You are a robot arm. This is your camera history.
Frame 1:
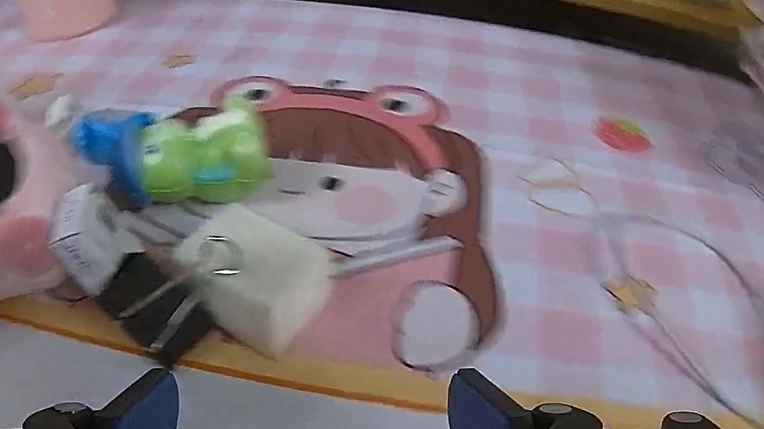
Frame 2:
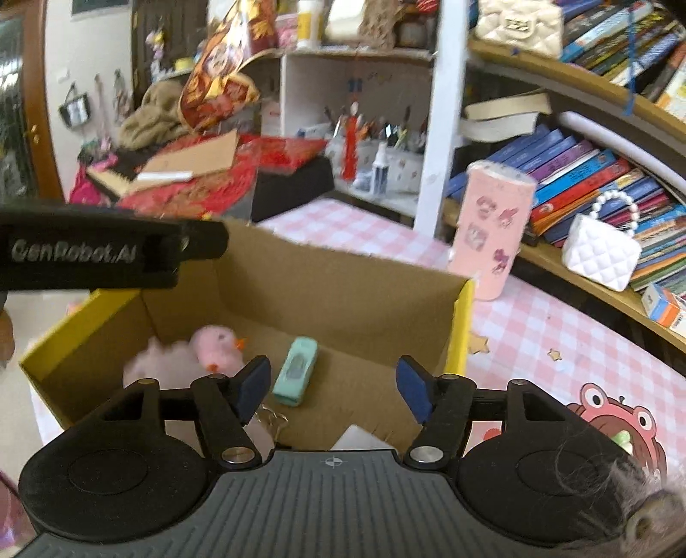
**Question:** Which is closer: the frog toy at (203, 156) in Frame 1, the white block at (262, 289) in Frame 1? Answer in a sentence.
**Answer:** The nearer to the camera, of the frog toy at (203, 156) in Frame 1 and the white block at (262, 289) in Frame 1, is the white block.

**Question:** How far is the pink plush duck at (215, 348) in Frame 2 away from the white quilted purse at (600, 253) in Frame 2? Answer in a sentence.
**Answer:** The actual distance between the pink plush duck at (215, 348) in Frame 2 and the white quilted purse at (600, 253) in Frame 2 is close to 50 centimeters.

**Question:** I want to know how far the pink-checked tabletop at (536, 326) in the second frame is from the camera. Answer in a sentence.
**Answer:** Measured from the camera, the pink-checked tabletop at (536, 326) in the second frame is 34 centimeters away.

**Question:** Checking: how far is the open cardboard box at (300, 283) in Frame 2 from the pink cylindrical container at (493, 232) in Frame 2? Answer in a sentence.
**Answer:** Taking depth into account, the open cardboard box at (300, 283) in Frame 2 and the pink cylindrical container at (493, 232) in Frame 2 are 22 centimeters apart.

